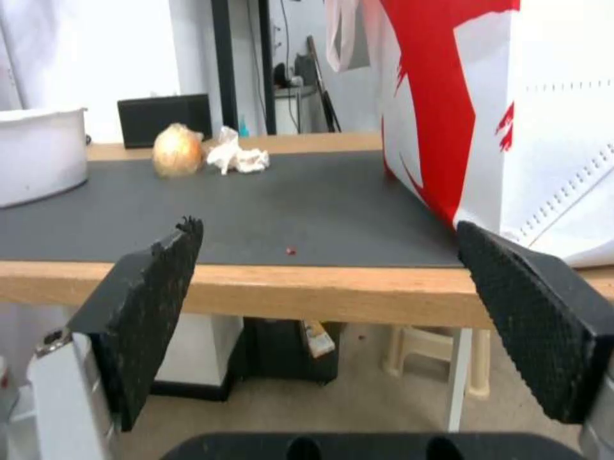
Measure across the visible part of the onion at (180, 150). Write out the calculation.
True span ≈ 7.9 cm
Endpoints: (153, 150), (201, 150)
Apparent span = 201 - 153 = 48 px
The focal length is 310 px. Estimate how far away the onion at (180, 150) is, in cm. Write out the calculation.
Depth = focal length * true span / apparent span = 310 * 7.9 / 48 = 51.0 cm
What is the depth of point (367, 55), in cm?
31.8
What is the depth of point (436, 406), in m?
1.103
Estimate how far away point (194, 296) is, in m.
0.266
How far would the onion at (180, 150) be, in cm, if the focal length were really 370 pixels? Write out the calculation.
Depth = focal length * true span / apparent span = 370 * 7.9 / 48 = 60.9 cm
